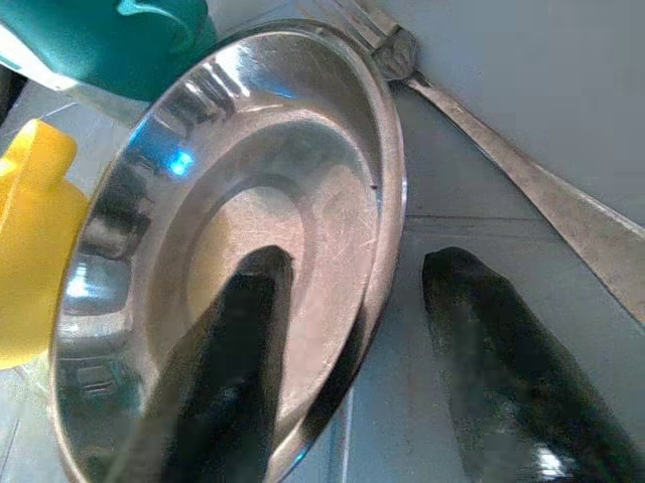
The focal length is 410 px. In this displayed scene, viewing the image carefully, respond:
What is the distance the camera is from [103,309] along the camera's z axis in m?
0.183

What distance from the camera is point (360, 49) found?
128 mm

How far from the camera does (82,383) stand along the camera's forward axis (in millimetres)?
158

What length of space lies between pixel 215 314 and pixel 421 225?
6.4 cm

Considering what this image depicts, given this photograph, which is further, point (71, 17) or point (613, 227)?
point (71, 17)

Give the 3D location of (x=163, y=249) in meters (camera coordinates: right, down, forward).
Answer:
(-0.076, 0.007, 0.197)

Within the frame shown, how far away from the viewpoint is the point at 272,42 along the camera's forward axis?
0.149 metres

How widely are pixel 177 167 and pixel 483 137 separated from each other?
0.137 meters

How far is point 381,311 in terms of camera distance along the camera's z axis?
78 millimetres

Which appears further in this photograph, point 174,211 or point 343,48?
point 174,211

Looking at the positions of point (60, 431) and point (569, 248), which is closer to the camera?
point (569, 248)

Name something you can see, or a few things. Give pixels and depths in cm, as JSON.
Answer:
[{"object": "fork", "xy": [378, 25], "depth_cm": 14.8}, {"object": "plate", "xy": [252, 202], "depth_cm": 16.9}]

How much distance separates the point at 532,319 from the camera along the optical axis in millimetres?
74

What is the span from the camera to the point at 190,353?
65 mm

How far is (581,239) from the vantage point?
90 millimetres

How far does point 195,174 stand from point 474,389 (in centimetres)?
15.5

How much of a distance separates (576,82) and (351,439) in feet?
0.356

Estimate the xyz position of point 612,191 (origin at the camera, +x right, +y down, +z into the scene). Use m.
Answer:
(0.065, -0.010, 0.091)
